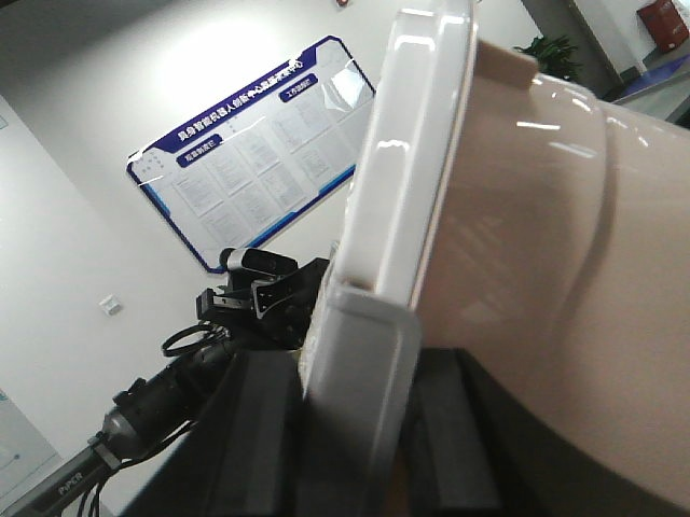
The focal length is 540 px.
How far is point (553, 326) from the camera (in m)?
0.126
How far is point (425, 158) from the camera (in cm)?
9.5
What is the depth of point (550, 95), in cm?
13.6
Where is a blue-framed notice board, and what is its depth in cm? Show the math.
Location: (235, 172)
Edges: (228, 97), (304, 211)
Span in pixels = √((304 − 228)² + (211 − 97)²) = 137 px
Physical span ≈ 80.6 cm
Distance from the camera = focal length × physical span / span in pixels = 540 × 80.6 / 137 = 317.7 cm
